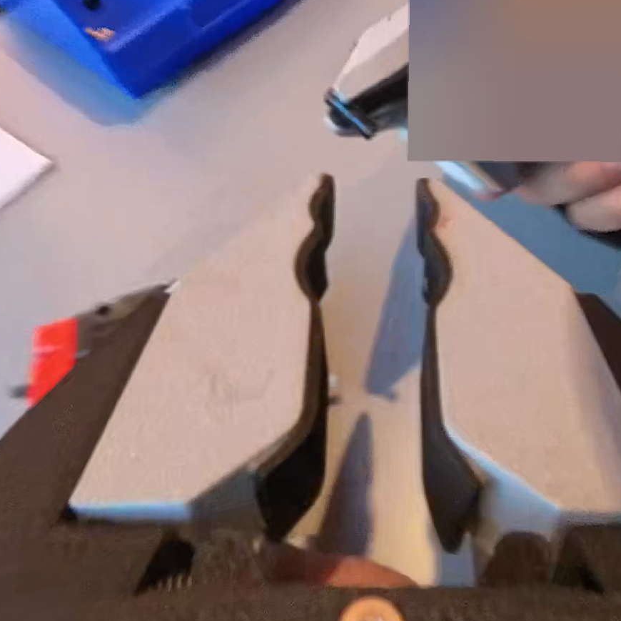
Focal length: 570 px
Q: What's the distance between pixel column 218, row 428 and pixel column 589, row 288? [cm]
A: 22.9 centimetres.
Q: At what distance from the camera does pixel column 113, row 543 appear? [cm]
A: 6.7 centimetres.
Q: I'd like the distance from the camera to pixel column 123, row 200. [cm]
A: 35.2 centimetres.
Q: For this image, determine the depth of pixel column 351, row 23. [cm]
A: 38.9 centimetres.
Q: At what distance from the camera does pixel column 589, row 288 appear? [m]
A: 0.255 metres.
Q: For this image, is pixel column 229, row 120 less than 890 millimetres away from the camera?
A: Yes.
